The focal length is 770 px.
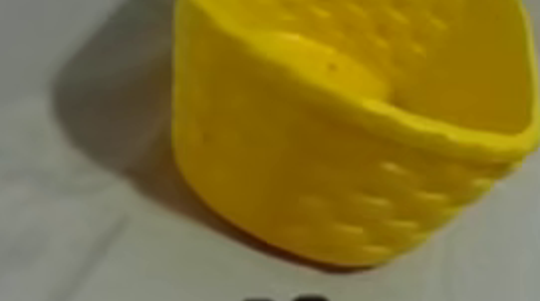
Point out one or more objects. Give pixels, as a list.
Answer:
- basket (349, 70)

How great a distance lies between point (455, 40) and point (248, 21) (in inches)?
5.47

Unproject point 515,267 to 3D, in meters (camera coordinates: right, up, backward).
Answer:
(0.149, -0.071, -0.448)

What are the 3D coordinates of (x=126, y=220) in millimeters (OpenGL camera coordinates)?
(-69, -34, -369)

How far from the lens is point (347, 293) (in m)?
0.39

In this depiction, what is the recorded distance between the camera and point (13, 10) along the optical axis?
463 millimetres

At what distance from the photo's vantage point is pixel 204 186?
37.5 centimetres

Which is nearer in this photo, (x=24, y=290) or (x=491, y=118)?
(x=24, y=290)

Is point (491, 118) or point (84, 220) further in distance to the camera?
point (491, 118)

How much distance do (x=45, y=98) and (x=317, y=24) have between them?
0.21 metres

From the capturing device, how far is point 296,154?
0.33 m

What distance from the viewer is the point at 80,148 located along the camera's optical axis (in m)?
0.39

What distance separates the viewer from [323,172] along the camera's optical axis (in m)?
0.34

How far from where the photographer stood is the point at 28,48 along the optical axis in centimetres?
44.1

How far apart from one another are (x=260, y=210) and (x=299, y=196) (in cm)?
2.4

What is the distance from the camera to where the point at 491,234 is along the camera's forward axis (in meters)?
0.47

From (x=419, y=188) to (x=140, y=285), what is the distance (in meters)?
0.13

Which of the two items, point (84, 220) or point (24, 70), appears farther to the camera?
point (24, 70)
